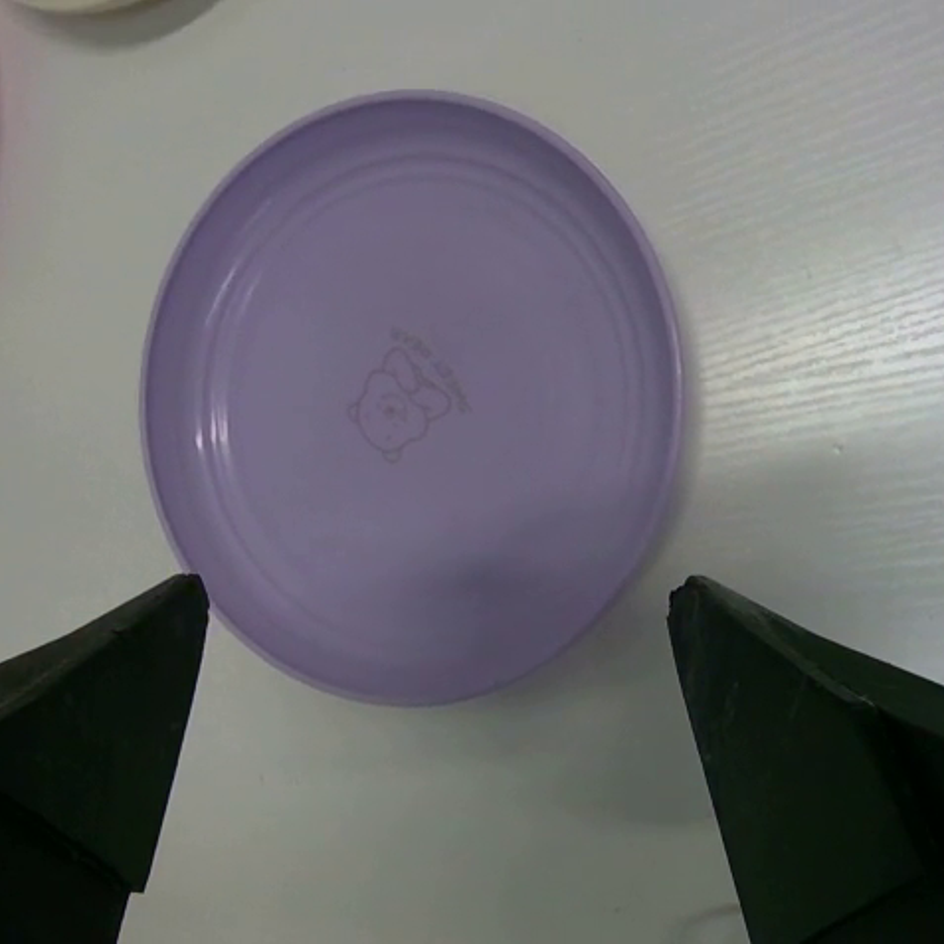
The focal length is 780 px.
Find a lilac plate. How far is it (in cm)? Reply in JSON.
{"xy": [410, 390], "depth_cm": 27.2}
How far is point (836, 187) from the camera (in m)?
0.216
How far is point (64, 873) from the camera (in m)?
0.094
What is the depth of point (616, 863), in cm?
25.2
